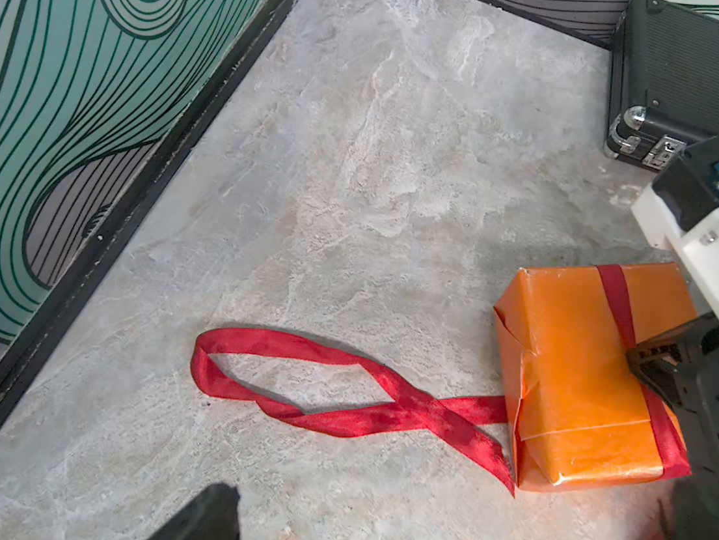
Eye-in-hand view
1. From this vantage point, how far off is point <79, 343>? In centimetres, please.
It's about 36.4 centimetres away.
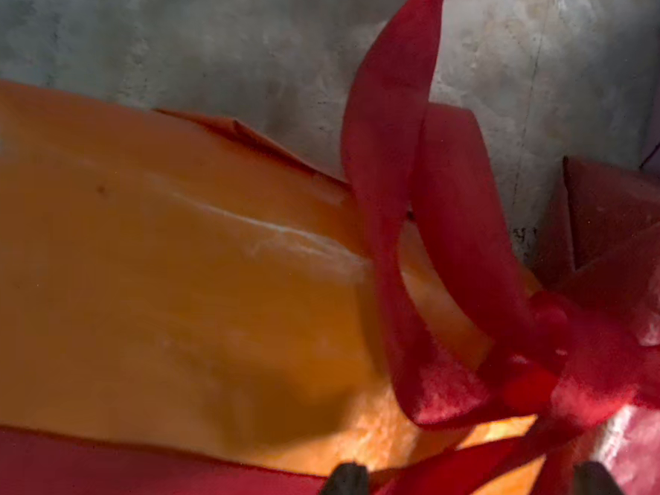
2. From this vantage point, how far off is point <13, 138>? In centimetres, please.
It's about 10.4 centimetres away.
